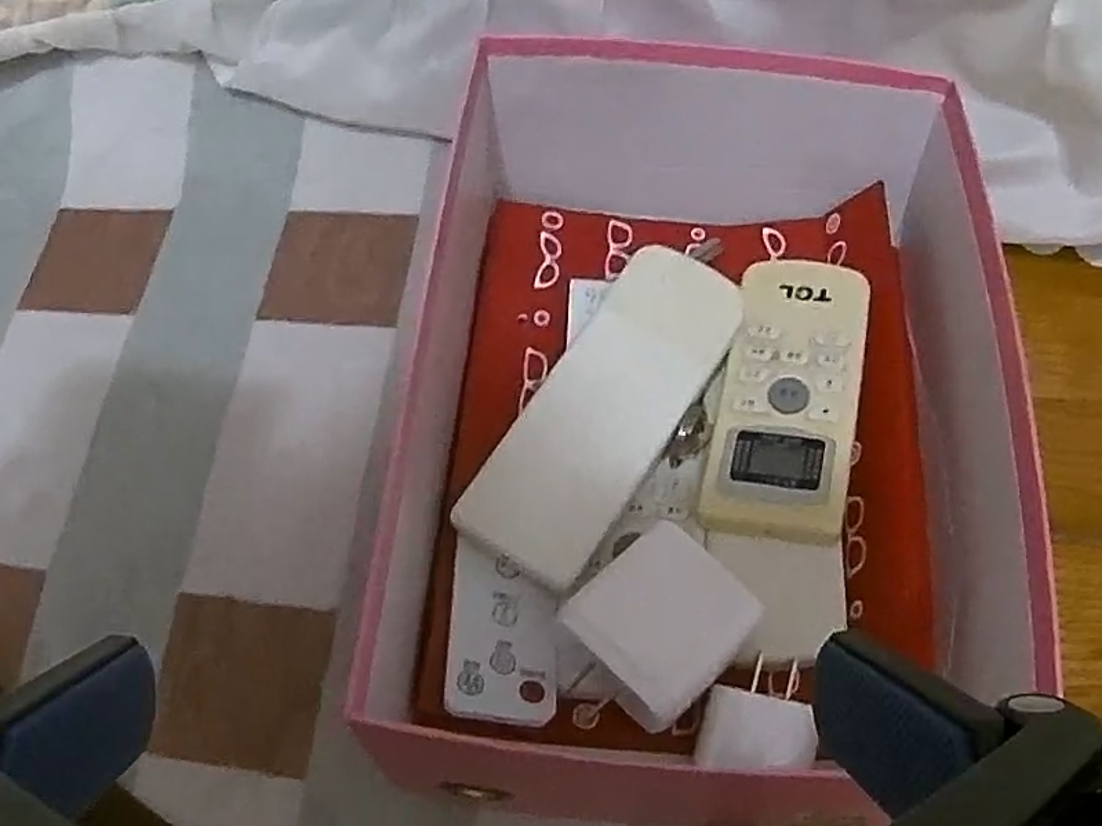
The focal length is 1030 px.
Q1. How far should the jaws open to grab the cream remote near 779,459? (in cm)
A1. 5.6 cm

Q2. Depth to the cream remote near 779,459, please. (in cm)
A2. 38.8 cm

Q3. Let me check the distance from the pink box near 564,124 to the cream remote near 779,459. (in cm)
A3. 18.3 cm

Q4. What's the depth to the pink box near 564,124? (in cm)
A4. 45.8 cm

